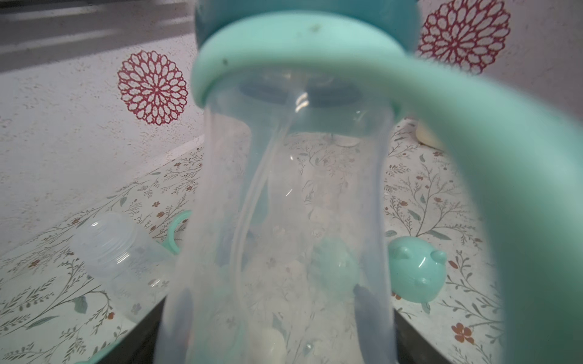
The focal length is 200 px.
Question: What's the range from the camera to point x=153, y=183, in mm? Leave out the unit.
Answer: 506

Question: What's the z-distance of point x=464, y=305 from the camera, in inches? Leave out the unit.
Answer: 9.3

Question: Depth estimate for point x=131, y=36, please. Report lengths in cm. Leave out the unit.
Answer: 47.3

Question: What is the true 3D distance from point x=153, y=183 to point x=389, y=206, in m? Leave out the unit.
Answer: 0.526

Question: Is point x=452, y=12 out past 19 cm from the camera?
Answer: Yes

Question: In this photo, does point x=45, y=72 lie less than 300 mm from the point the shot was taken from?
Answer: No

